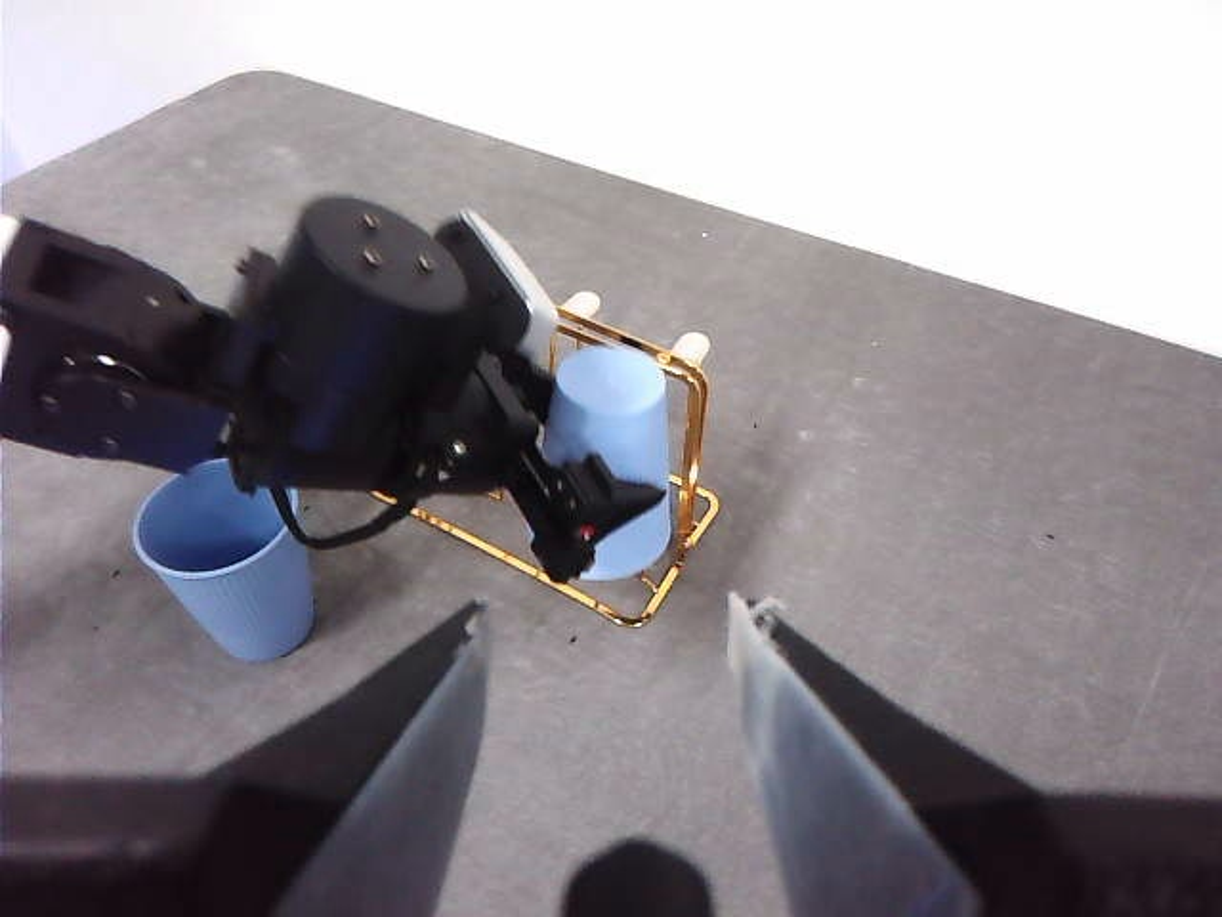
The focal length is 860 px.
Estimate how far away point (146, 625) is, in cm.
53.0
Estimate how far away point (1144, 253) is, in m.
0.729
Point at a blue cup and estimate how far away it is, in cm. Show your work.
Location: (218, 545)
Endpoints: (165, 483), (305, 638)
Size in the image = sqrt((305 - 165)^2 + (638 - 483)^2) = 209 px
Actual size ≈ 12.1 cm
Depth = focal length * actual size / size in the image = 860 * 12.1 / 209 = 49.8 cm
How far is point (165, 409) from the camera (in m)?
0.293
